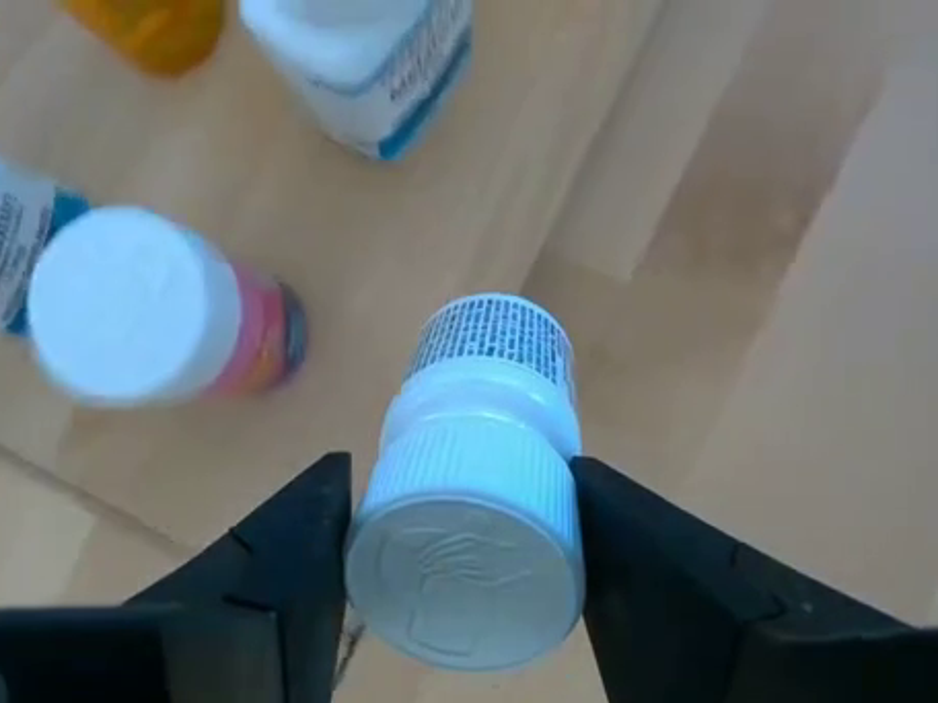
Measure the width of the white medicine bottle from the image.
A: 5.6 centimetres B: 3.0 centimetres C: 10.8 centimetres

B

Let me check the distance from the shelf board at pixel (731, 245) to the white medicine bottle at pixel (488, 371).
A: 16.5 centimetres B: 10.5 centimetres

A

